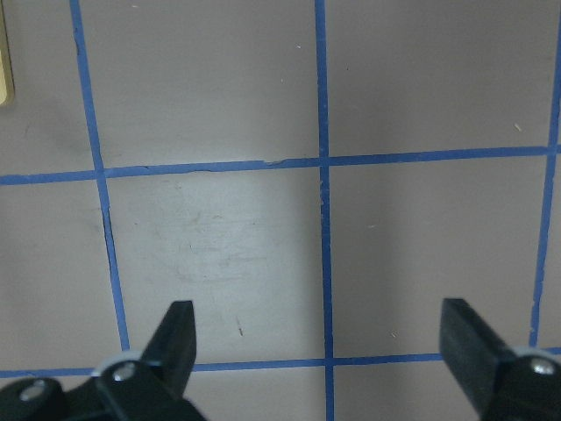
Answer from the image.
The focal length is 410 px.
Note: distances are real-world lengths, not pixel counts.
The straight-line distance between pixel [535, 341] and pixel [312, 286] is 27.0 cm.
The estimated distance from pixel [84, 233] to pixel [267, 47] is 27.7 cm.
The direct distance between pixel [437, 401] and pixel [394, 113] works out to 34.5 cm.
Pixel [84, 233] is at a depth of 44.6 cm.
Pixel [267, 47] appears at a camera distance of 40.4 cm.
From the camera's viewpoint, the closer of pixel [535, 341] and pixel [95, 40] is pixel [95, 40].
